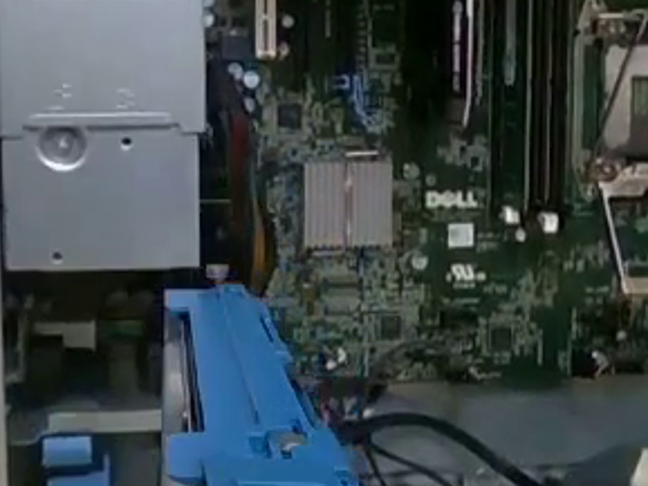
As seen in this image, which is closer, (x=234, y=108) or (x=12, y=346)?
(x=12, y=346)

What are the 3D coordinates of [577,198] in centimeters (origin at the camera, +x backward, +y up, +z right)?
(-47.0, 2.3, 12.4)

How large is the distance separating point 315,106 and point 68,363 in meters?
0.181

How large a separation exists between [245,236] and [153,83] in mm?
106

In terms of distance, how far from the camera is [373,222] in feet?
1.442

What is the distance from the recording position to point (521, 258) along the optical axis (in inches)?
18.43

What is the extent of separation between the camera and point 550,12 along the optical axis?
45.0 centimetres

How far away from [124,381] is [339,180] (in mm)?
154

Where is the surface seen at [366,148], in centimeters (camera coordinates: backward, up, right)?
(-44.0, 4.6, 1.9)

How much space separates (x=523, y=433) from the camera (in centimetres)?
48.9

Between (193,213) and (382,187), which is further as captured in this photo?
(382,187)

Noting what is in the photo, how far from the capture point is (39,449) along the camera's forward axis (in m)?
0.286

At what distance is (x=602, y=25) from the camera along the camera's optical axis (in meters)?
0.457

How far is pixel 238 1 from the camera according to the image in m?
0.416

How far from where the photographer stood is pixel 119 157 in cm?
27.3

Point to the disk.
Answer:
(252,460)

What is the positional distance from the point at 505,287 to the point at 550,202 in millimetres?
48

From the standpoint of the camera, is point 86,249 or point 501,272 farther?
point 501,272
